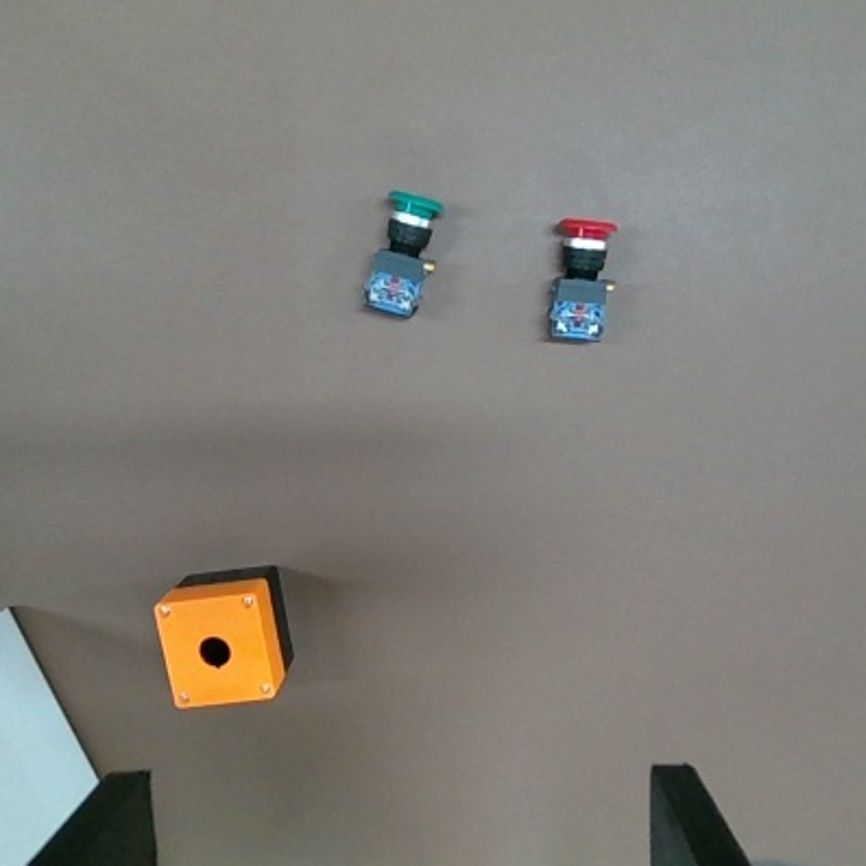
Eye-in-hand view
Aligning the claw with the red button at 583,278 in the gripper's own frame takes 10 centimetres to the right and 14 centimetres up.
